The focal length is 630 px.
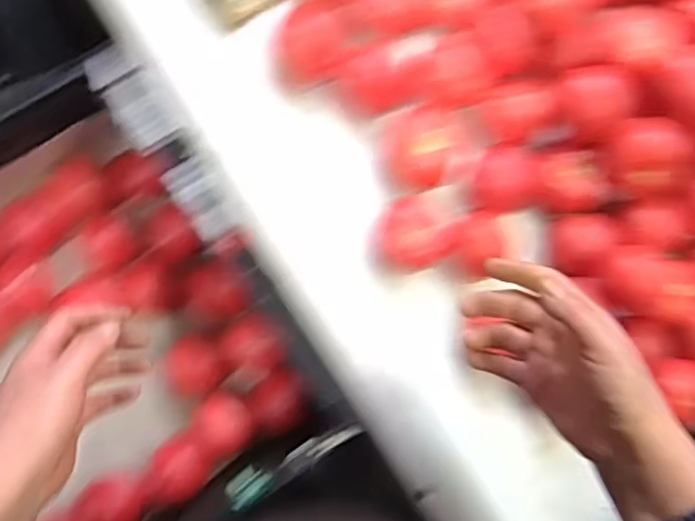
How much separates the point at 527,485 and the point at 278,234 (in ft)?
1.116

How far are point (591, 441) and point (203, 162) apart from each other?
383 mm

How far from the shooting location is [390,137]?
58.4 centimetres

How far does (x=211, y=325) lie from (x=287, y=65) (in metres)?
0.266

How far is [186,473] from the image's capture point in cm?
62.9

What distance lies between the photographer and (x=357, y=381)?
1.869ft

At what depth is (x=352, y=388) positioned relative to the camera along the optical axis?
1.859ft

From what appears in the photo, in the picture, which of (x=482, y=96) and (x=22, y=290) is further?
(x=22, y=290)

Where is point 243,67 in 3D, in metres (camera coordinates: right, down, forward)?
(-0.096, -0.179, 0.597)

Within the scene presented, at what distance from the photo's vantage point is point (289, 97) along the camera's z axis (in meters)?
0.594

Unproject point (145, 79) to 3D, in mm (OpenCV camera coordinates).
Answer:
(-178, -160, 572)

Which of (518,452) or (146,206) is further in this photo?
(146,206)

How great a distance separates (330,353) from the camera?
56.9cm

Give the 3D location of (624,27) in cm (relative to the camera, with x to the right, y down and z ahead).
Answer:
(24.6, -20.7, 54.9)

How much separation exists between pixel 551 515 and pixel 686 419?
0.511 ft

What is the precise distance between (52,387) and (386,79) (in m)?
0.378

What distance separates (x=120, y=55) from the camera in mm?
571

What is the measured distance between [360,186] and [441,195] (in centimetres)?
7.7

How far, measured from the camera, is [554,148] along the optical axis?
576 mm

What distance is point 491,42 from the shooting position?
0.575 m
